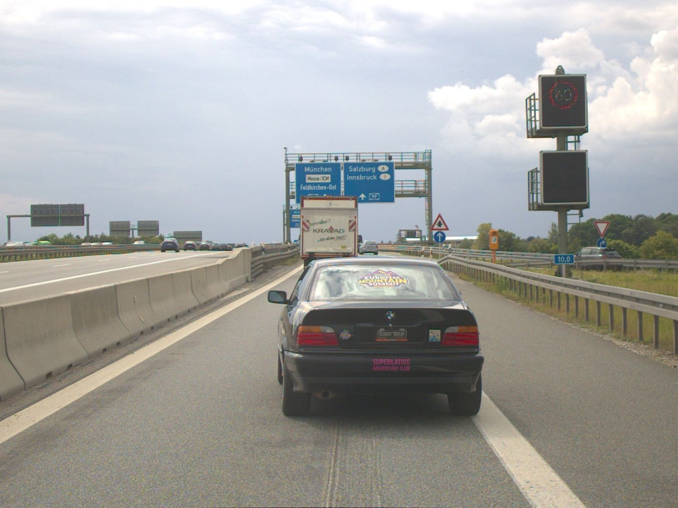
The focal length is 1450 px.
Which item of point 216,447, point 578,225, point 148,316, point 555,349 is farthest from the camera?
point 578,225

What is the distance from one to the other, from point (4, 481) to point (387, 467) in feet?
8.18

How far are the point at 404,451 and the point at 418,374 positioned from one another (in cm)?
69

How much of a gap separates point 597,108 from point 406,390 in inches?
1307

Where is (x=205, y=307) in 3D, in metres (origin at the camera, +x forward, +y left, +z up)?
(29.85, 2.75, -1.09)

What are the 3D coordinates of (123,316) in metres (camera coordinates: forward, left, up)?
(20.41, 3.04, -0.87)

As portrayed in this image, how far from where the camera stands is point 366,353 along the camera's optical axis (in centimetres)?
1100

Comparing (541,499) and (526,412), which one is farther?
(526,412)

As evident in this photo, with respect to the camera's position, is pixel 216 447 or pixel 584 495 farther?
pixel 216 447

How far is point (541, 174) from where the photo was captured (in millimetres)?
45484

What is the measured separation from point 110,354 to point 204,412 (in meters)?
5.78

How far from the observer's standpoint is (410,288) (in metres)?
11.6

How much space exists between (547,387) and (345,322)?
15.1 ft

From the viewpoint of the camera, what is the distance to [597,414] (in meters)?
12.6

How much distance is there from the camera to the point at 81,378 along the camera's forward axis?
15.5 metres

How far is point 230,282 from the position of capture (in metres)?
38.1

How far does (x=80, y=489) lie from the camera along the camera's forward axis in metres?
8.75

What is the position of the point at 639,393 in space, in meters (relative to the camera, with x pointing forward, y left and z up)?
(14.55, -3.00, -1.39)

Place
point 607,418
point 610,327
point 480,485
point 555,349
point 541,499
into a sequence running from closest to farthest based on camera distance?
point 541,499 → point 480,485 → point 607,418 → point 555,349 → point 610,327

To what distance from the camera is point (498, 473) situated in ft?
31.0

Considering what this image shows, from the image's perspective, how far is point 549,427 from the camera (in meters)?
11.8

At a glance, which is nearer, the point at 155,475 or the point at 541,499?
the point at 541,499

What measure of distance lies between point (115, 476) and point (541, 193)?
37.1 m
